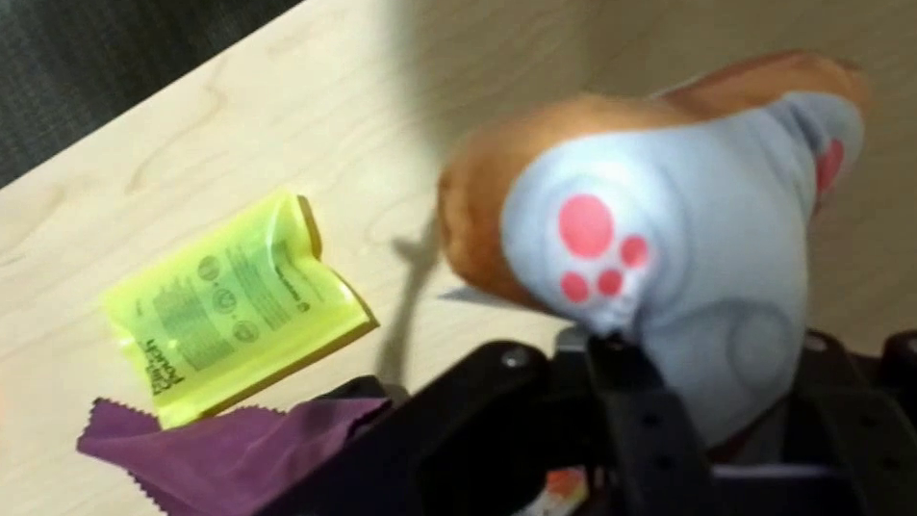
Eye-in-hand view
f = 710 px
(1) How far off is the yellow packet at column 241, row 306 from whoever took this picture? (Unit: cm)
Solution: 26.4cm
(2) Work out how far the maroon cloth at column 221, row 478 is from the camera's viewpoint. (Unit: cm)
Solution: 23.5cm
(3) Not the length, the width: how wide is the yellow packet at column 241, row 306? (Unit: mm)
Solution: 63mm
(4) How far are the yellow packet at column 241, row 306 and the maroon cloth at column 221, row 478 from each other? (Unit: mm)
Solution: 62mm
